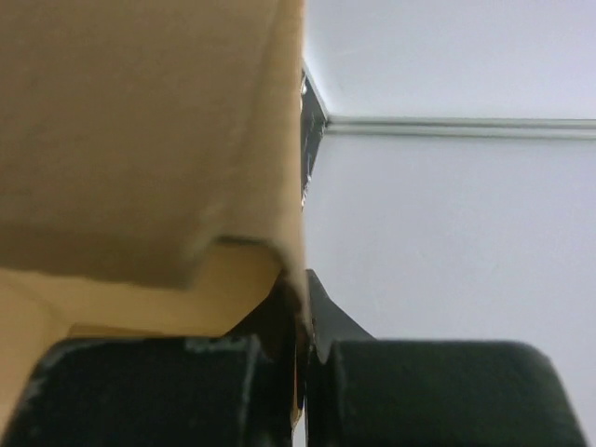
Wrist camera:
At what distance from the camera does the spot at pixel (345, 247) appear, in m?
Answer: 0.689 m from the camera.
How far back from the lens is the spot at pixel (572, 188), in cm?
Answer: Approximately 58.9 cm.
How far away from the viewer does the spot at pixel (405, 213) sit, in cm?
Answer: About 67.3 cm from the camera.
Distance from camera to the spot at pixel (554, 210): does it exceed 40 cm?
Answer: yes
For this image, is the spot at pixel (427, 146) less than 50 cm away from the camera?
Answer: no
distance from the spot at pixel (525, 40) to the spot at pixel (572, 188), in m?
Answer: Close to 0.253 m.
